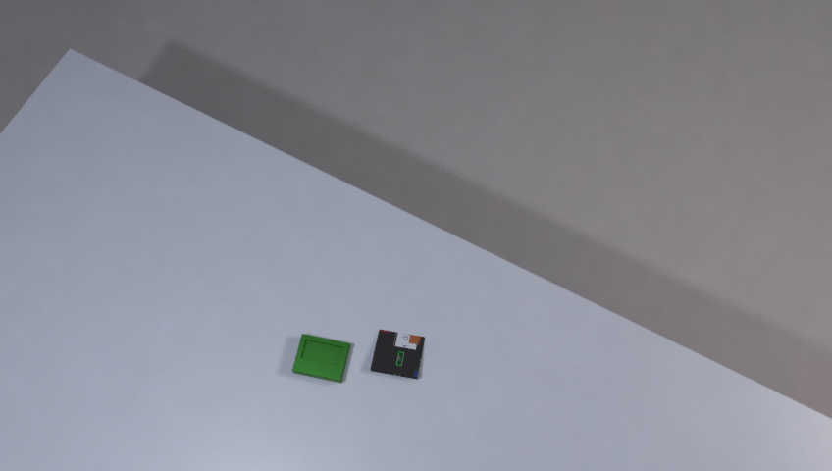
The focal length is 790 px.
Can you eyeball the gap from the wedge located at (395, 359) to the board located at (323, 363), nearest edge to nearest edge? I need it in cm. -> 3.5cm
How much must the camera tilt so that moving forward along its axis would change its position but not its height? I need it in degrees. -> 69 deg
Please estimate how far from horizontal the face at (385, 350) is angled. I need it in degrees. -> 12 deg
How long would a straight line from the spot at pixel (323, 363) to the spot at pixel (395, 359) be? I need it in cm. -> 9.9cm
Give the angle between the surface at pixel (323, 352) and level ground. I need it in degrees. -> 0 deg
